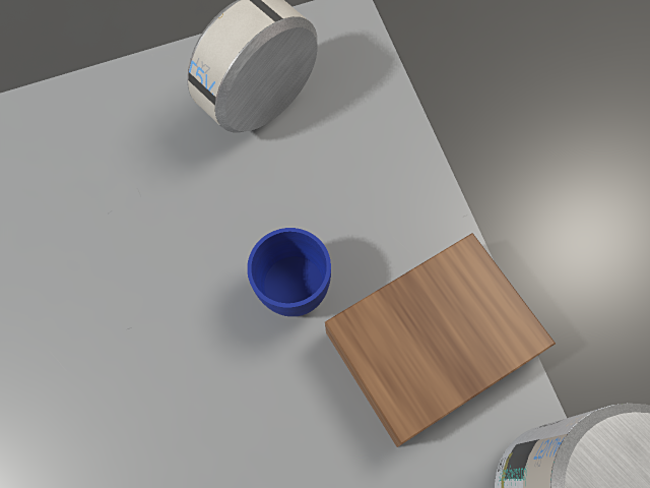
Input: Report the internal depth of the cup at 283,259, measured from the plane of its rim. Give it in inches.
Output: ~1.3 in
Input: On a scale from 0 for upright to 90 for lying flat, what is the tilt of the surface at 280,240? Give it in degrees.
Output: ~2 degrees
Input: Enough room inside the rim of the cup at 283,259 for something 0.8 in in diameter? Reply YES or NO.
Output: YES
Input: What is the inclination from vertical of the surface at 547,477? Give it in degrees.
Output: ~2 degrees
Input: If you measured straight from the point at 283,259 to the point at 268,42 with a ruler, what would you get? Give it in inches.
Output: ~5.1 in
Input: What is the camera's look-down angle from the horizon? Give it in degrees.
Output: ~69 degrees
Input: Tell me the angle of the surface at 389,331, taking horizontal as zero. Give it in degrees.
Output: ~0 degrees
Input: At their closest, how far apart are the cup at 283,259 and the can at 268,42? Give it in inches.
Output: ~3.1 in
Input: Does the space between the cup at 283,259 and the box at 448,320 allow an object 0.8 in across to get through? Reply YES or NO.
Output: NO
